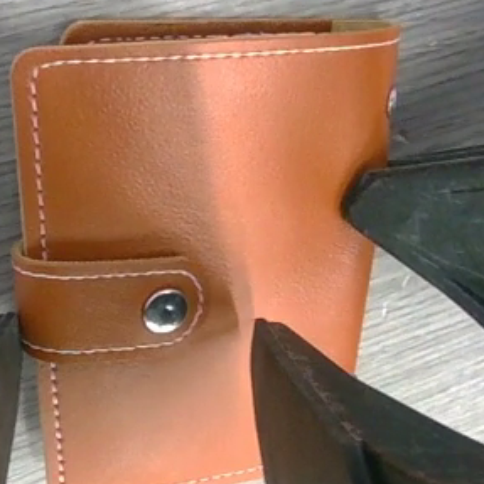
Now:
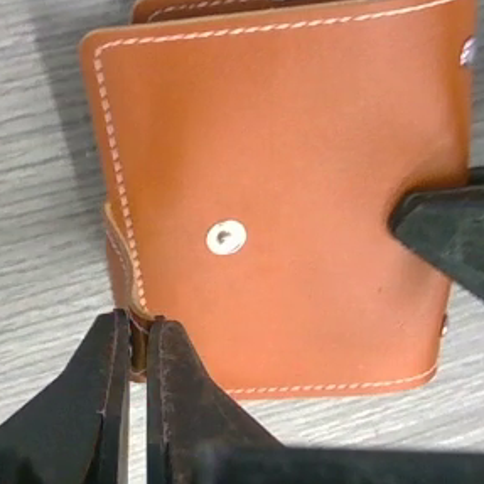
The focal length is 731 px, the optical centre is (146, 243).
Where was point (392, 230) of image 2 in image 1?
moved
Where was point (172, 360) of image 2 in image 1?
on the gripper
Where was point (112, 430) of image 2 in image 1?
on the gripper
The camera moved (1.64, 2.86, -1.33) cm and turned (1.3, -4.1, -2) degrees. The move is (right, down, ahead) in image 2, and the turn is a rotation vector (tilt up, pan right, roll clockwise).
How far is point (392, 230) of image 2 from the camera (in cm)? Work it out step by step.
Same point in image 1: it moved, so can't triangulate
Depth ≈ 16.9 cm
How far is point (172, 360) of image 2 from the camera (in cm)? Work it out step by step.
Same point in image 1: it moves with the camera, so can't triangulate
Depth ≈ 11.4 cm
